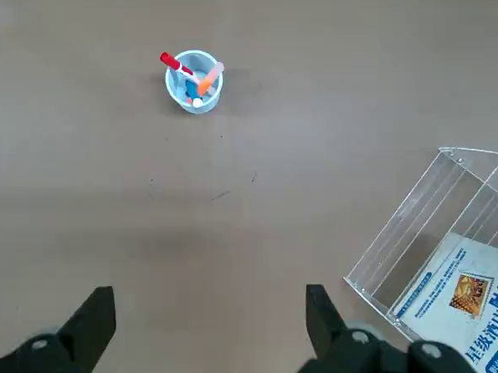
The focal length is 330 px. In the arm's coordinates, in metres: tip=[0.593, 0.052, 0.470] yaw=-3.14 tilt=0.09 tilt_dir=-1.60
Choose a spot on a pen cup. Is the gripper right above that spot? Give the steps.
Pen cup: pixel (194, 80)
Spot straight below the gripper: (227, 195)
Gap right in the picture ≈ -0.052 m
Gap up in the picture ≈ 0.197 m
Picture right, in the arm's axes = (cos(yaw), sin(yaw)) = (cos(-3.14), sin(-3.14)) = (-1.000, -0.002)
Picture up, in the arm's axes = (-sin(yaw), cos(yaw)) = (0.002, -1.000)
Move = gap right · picture right + gap up · picture up = -0.052 · (-1.000, -0.002) + 0.197 · (0.002, -1.000) = (0.052, -0.197) m
Goal = tip + move = (0.593, 0.052) + (0.052, -0.197) = (0.645, -0.145) m
Length of the move = √(0.052² + (-0.197)²) = 0.204 m
Lined up (within 0.02 m)? 0.204 ≥ 0.02, so no
